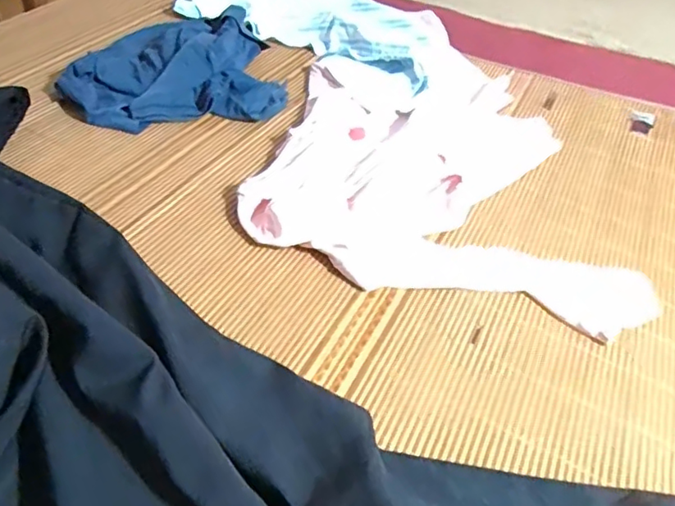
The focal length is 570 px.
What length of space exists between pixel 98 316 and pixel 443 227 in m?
0.459

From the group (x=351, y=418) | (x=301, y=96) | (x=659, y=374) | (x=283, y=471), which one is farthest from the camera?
(x=301, y=96)

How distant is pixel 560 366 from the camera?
628 mm

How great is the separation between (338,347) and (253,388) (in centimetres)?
13.2

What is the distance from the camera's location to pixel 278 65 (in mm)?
973

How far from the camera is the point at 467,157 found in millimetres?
855

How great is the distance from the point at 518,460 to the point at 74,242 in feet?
1.413

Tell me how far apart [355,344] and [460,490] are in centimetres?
15.6

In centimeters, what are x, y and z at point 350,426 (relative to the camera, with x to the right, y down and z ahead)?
(0.7, 13.1, 45.5)

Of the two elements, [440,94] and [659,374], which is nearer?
[659,374]

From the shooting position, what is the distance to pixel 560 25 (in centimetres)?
136.5

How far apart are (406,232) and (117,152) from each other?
39.6 centimetres

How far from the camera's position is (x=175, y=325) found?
47.0 centimetres

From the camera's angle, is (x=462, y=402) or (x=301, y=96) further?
(x=301, y=96)

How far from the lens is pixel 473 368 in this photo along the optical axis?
23.68 inches

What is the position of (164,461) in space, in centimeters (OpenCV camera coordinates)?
(-11.8, 14.0, 38.3)

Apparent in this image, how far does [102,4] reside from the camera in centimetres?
98.0

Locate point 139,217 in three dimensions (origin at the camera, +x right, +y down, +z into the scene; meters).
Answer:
(-0.239, -0.042, 0.657)

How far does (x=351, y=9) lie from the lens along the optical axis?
1076 mm

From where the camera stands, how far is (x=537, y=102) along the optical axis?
101.1 cm

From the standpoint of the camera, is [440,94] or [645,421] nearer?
[645,421]

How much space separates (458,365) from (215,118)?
1.595 ft

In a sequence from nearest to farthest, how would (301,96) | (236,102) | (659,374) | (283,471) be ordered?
(283,471) → (659,374) → (236,102) → (301,96)
